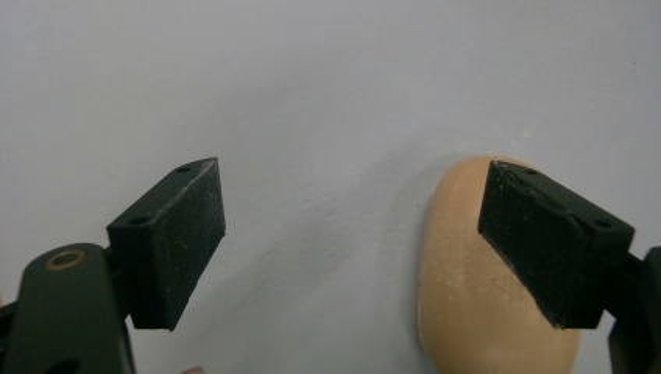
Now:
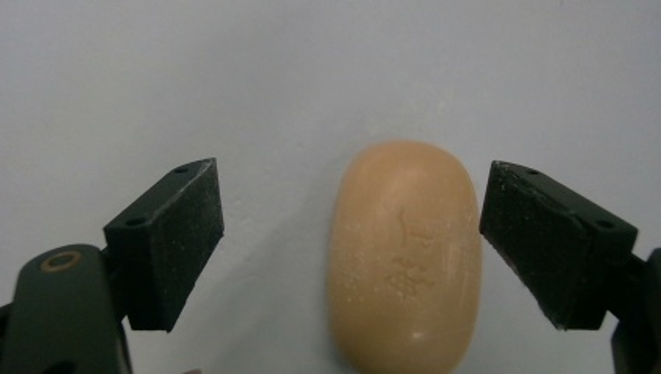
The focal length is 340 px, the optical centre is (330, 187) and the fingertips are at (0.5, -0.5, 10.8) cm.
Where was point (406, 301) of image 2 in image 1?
[512, 306]
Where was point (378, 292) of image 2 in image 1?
[483, 293]
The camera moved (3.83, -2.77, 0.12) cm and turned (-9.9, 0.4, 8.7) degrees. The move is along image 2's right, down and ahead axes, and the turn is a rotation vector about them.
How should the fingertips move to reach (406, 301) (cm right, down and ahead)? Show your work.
In image 1: (512, 306)
Lens distortion: small
Without the rotation = (512, 306) rotated by (9.9, -0.4, -8.7) degrees = (513, 216)
Disparity in x = 513 - 406 = 107 px
Pixels from centre = 513 - 330 = 183 px
Depth = (focal length * move right - pixels from centre * move ahead) / disparity = (340 * 3.83 - 183 * 0.12) / 107 = (1302.2 - 21.96) / 107 = 1280.24 / 107 = 12.0 cm
Right of the camera = (x - centre x) * depth / focal length = (406 - 330) * 12.0 / 340 = 2.7 cm
Down from the camera = (y - centre y) * depth / focal length = (301 - 187) * 12.0 / 340 = 4.0 cm
Offset = (right, down, depth) - fingertips = (2.7, 4.0, 12.0) - (0.5, -0.5, 10.8) = (2.2, 4.5, 1.2) cm
Is that point where the fingertips would close? no
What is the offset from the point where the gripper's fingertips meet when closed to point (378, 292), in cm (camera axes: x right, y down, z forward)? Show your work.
In image 1: (483, 293)
Lens distortion: small
Without the rotation = (483, 293) rotated by (9.9, -0.4, -8.7) degrees = (485, 208)
Disparity in x = 485 - 378 = 107 px
Pixels from centre = 485 - 330 = 155 px
Depth = (focal length * move right - pixels from centre * move ahead) / disparity = (340 * 3.83 - 155 * 0.12) / 107 = (1302.2 - 18.6) / 107 = 1283.6 / 107 = 12.0 cm
Right of the camera = (x - centre x) * depth / focal length = (378 - 330) * 12.0 / 340 = 1.7 cm
Down from the camera = (y - centre y) * depth / focal length = (292 - 187) * 12.0 / 340 = 3.7 cm
Offset = (right, down, depth) - fingertips = (1.7, 3.7, 12.0) - (0.5, -0.5, 10.8) = (1.2, 4.2, 1.2) cm
Is that point where the fingertips would close? no
